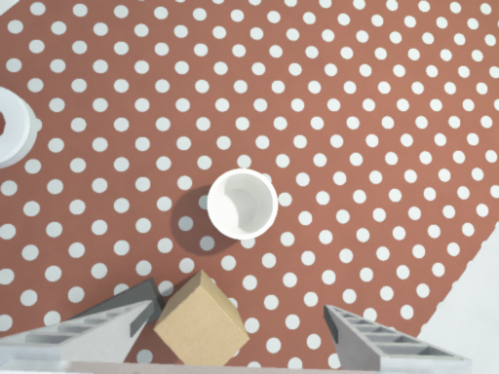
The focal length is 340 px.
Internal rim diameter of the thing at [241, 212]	64 millimeters
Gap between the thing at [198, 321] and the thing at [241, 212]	46 millimeters
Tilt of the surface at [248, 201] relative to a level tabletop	1°
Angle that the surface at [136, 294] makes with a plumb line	90°
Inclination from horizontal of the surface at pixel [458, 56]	0°
